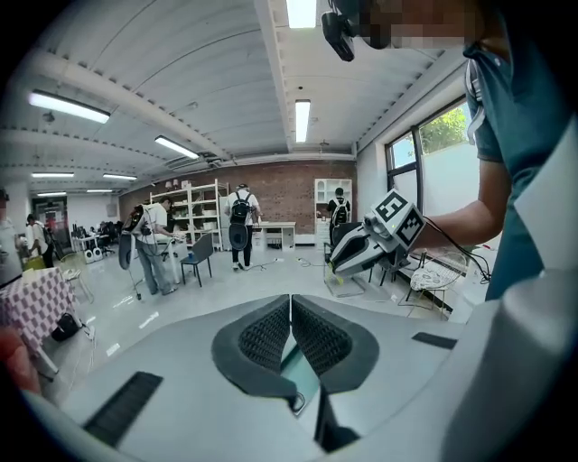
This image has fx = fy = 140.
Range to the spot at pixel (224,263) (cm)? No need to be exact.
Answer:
The spot at pixel (224,263) sits about 837 cm away.
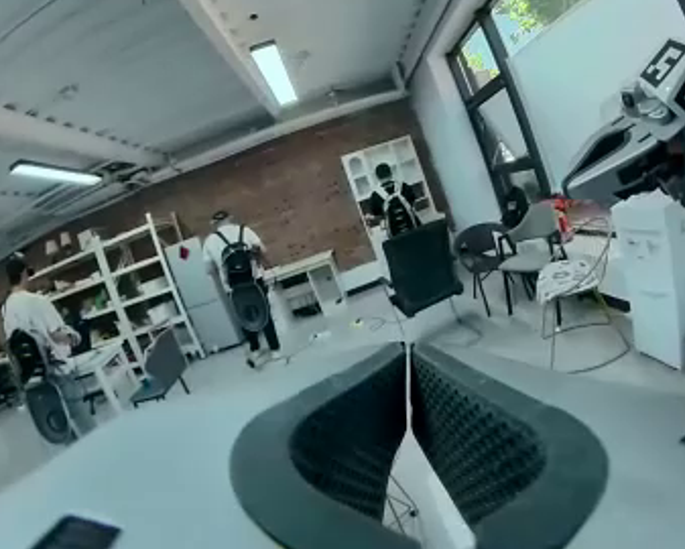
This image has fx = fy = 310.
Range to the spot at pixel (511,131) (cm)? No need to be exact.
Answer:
The spot at pixel (511,131) sits about 824 cm away.
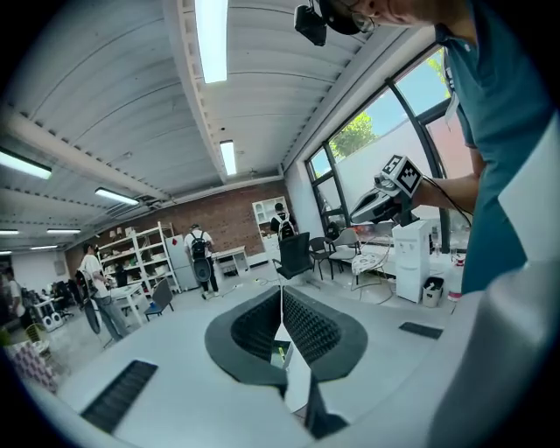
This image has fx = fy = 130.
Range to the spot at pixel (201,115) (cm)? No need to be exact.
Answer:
The spot at pixel (201,115) sits about 387 cm away.
